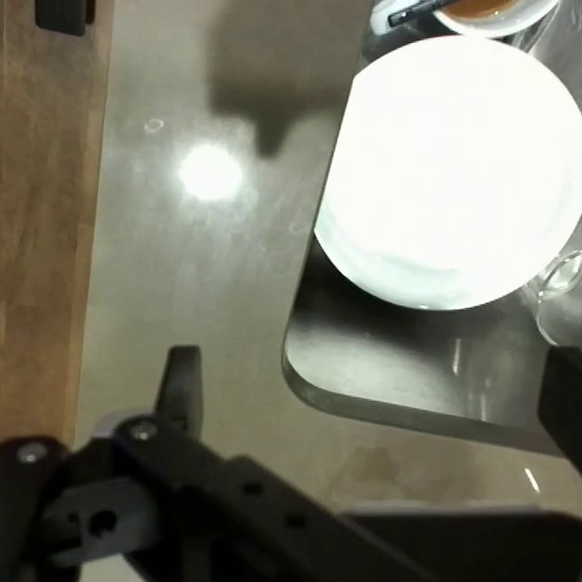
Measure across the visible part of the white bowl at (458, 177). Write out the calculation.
Physical span ~ 15.8 cm
Opposite edges: (424, 308), (495, 42)
Apparent span = sqrt((495 - 424)**2 + (308 - 42)**2) = 275 px
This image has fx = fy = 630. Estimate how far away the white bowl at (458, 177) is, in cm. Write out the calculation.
Distance = focal length * physical span / apparent span = 630 * 15.8 / 275 = 36.2 cm
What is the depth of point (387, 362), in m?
0.388
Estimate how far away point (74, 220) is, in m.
1.225
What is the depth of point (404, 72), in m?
0.358
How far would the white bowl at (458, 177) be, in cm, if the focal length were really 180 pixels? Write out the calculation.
Distance = focal length * physical span / apparent span = 180 * 15.8 / 275 = 10.3 cm
